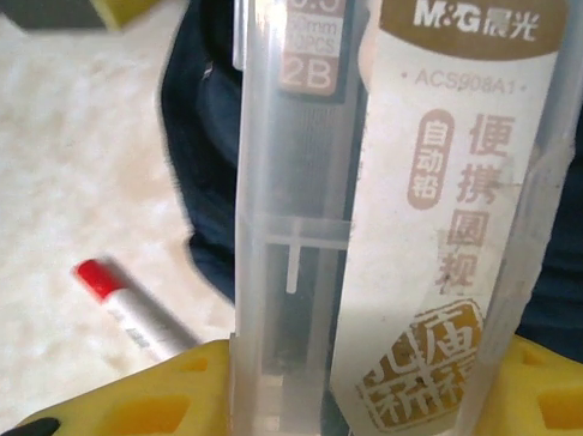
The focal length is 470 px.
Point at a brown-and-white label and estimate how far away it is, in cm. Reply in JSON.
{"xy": [468, 47], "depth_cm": 5.4}
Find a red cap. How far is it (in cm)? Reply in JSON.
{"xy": [95, 274], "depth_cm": 31.1}
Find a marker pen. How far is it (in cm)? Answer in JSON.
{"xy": [151, 327], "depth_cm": 28.1}
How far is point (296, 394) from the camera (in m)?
0.070
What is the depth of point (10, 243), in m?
0.366
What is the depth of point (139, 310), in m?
0.288
